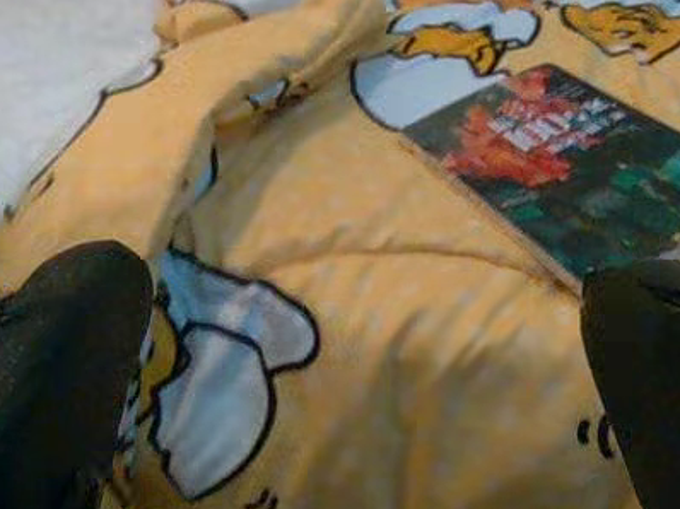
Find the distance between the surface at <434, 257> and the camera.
40.4 cm
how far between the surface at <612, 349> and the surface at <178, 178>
33.8 cm
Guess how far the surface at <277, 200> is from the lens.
44.8 cm
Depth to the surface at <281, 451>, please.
40.5 cm
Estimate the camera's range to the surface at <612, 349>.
9.4 cm
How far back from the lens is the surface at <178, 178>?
40.0 cm
